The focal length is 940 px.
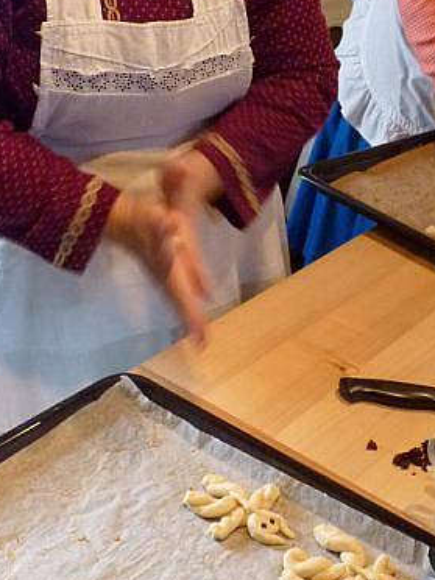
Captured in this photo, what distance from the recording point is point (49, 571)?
2.56 feet

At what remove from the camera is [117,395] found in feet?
3.10

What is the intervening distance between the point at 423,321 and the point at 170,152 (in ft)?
1.17

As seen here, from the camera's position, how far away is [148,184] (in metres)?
1.09

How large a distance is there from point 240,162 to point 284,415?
0.30 meters

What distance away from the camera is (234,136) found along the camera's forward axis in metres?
1.08

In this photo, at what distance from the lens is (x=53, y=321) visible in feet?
3.76

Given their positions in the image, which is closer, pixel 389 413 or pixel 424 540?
pixel 424 540

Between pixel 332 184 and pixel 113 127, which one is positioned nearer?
pixel 113 127

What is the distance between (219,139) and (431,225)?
351 millimetres

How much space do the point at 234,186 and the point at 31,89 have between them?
0.82 feet

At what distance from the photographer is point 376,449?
2.97 ft

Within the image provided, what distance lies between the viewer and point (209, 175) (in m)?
1.06

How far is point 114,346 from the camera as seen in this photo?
3.87 ft

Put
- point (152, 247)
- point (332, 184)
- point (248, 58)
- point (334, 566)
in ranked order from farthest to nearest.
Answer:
1. point (332, 184)
2. point (248, 58)
3. point (152, 247)
4. point (334, 566)

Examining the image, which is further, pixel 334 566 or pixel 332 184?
pixel 332 184

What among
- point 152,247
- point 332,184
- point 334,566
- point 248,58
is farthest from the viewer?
point 332,184

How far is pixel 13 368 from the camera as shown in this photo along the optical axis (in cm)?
116

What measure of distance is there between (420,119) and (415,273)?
57 cm

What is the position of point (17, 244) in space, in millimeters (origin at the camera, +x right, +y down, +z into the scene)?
(-205, -48, 985)

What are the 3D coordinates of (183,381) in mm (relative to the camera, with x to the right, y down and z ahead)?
(-35, 93, 982)

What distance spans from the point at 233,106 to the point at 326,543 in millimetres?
546

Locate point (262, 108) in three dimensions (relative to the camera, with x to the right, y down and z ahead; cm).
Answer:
(5, -21, 110)
